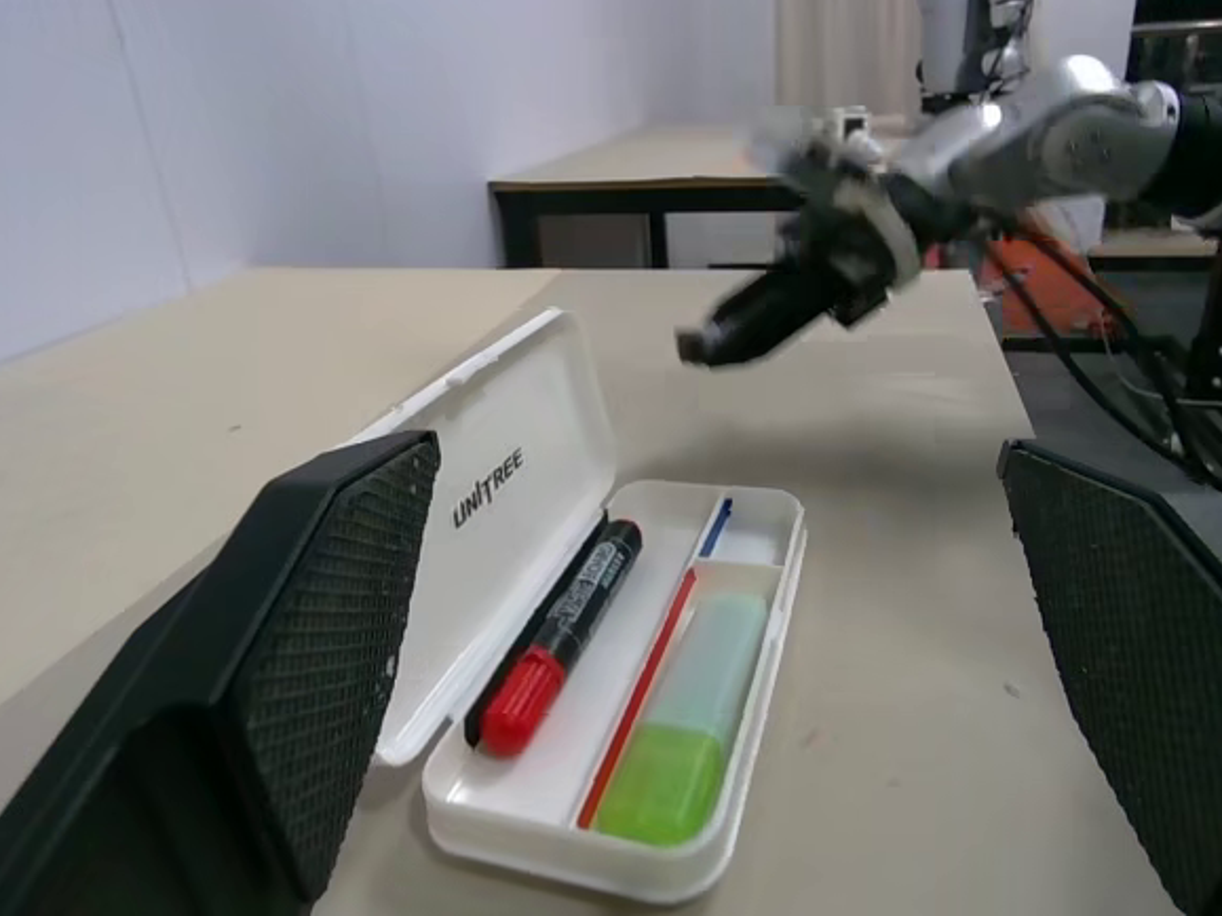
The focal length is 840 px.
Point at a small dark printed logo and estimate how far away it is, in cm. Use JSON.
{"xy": [499, 478], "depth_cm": 30.5}
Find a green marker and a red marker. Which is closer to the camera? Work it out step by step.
Green marker: pixel (672, 769), depth ≈ 23.5 cm
Red marker: pixel (530, 689), depth ≈ 26.2 cm
Compare the depths: 23.5 < 26.2
Closer: green marker
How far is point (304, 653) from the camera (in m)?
0.067
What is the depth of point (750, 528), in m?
0.374
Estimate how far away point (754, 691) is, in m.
0.260
